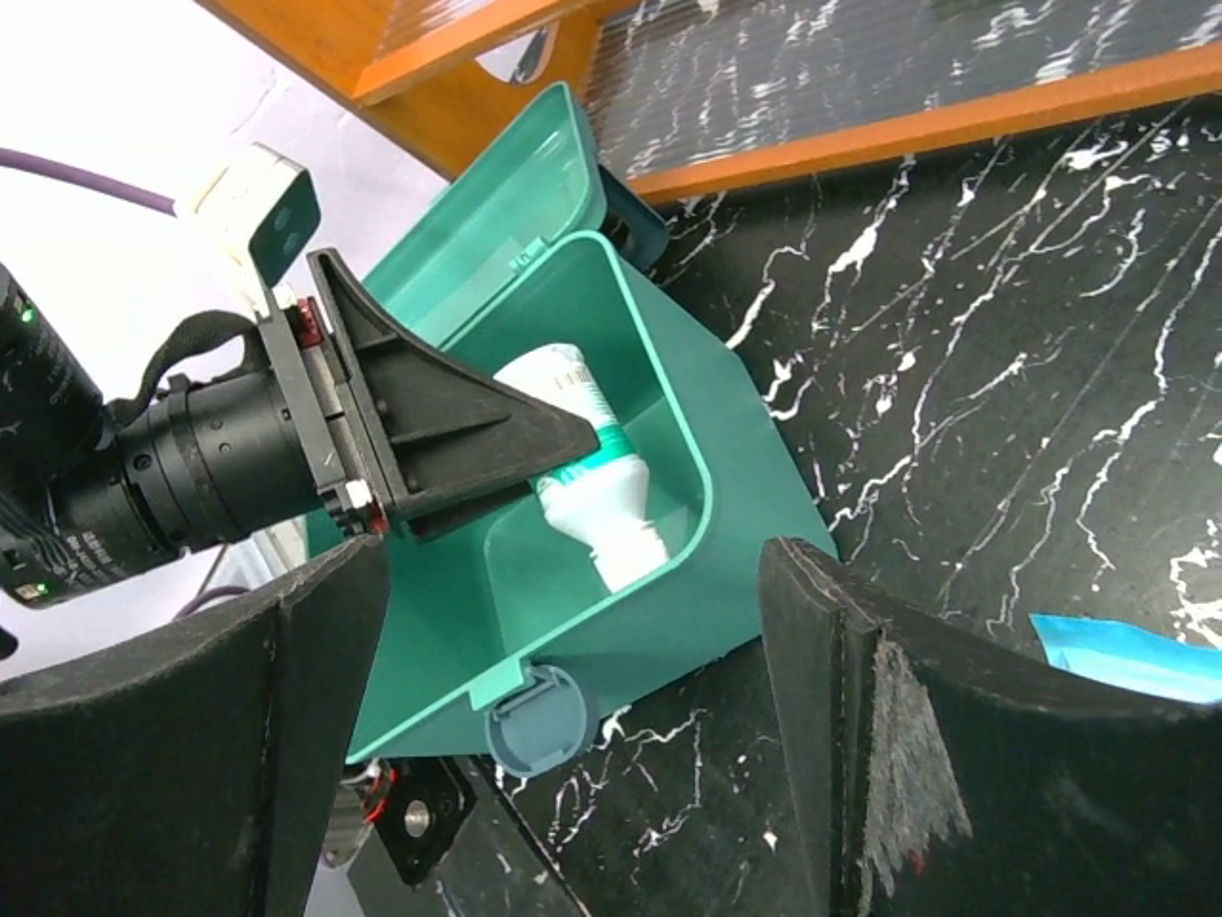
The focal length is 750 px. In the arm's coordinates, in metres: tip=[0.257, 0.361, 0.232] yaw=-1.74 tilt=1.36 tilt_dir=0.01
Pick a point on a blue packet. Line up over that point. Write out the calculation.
Blue packet: at (1117, 654)
Going straight down, the gripper lands at: (915, 667)
Gap right in the image ~ 0.072 m
Gap up in the image ~ -0.006 m
Image right, in the arm's axes = (cos(yaw), sin(yaw)) = (cos(-1.74), sin(-1.74)) = (-0.168, -0.986)
Image up, in the arm's axes = (-sin(yaw), cos(yaw)) = (0.986, -0.168)
Move = gap right * image right + gap up * image up = 0.072 * (-0.168, -0.986) + (-0.006) * (0.986, -0.168) = (-0.018, -0.070) m
Goal = tip + move = (0.257, 0.361) + (-0.018, -0.070) = (0.239, 0.291) m
Distance to move = sqrt((-0.018)**2 + (-0.070)**2) = 0.072 m
Lined up already (within 0.02 m)? 0.072 >= 0.02, so no
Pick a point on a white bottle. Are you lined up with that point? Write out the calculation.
White bottle: at (592, 497)
Going straight down, the gripper lands at: (915, 667)
Gap right in the image ~ -0.075 m
Gap up in the image ~ 0.058 m
Image right, in the arm's axes = (cos(yaw), sin(yaw)) = (cos(-1.74), sin(-1.74)) = (-0.168, -0.986)
Image up, in the arm's axes = (-sin(yaw), cos(yaw)) = (0.986, -0.168)
Move = gap right * image right + gap up * image up = -0.075 * (-0.168, -0.986) + 0.058 * (0.986, -0.168) = (0.070, 0.064) m
Goal = tip + move = (0.257, 0.361) + (0.070, 0.064) = (0.327, 0.425) m
Distance to move = sqrt(0.070**2 + 0.064**2) = 0.095 m
Lined up (within 0.02 m)? 0.095 >= 0.02, so no
